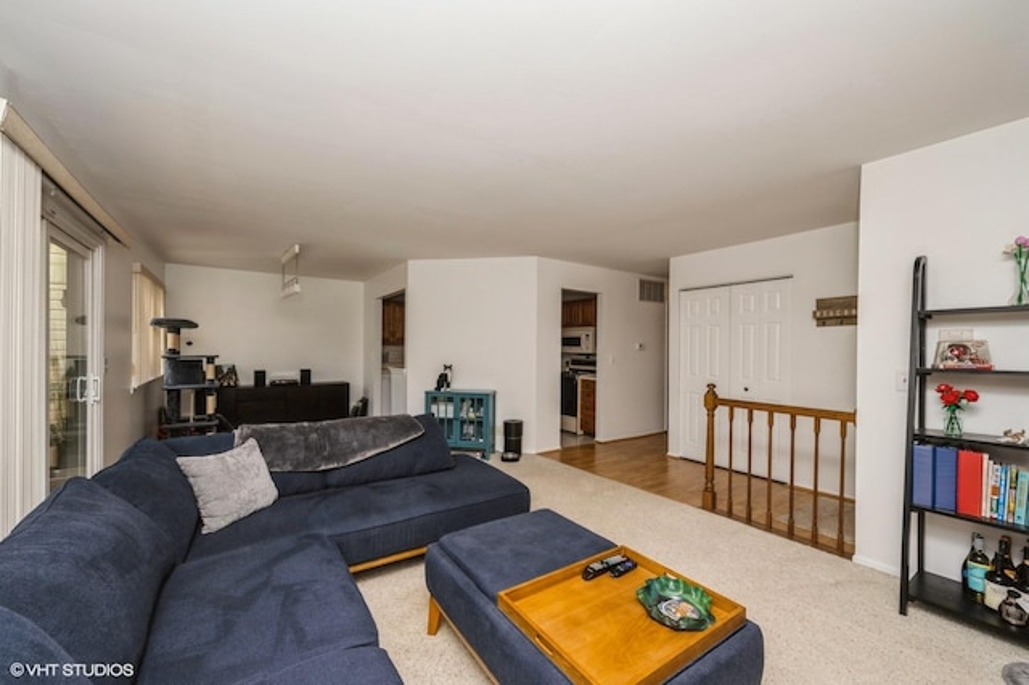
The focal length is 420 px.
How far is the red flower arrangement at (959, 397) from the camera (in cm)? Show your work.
Opposite edges: (934, 389), (979, 399)
Physical size ≈ 23.5 cm
Apparent size = √((979 - 934)² + (399 - 389)²) = 46 px
Distance from the camera = focal length × physical size / apparent size = 420 × 23.5 / 46 = 214.6 cm
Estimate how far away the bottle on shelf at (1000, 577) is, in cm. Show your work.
Opposite edges: (1011, 540), (987, 607)
Physical size ≈ 34.4 cm
Apparent size = √((1011 - 987)² + (607 - 540)²) = 71 px
Distance from the camera = focal length × physical size / apparent size = 420 × 34.4 / 71 = 203.5 cm
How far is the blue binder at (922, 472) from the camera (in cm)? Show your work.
Opposite edges: (923, 444), (923, 507)
Physical size ≈ 32.3 cm
Apparent size = 507 - 444 = 63 px
Distance from the camera = focal length × physical size / apparent size = 420 × 32.3 / 63 = 215.3 cm
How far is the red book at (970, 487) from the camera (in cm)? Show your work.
Opposite edges: (971, 450), (969, 516)
Physical size ≈ 31.7 cm
Apparent size = √((971 - 969)² + (516 - 450)²) = 66 px
Distance from the camera = focal length × physical size / apparent size = 420 × 31.7 / 66 = 201.7 cm
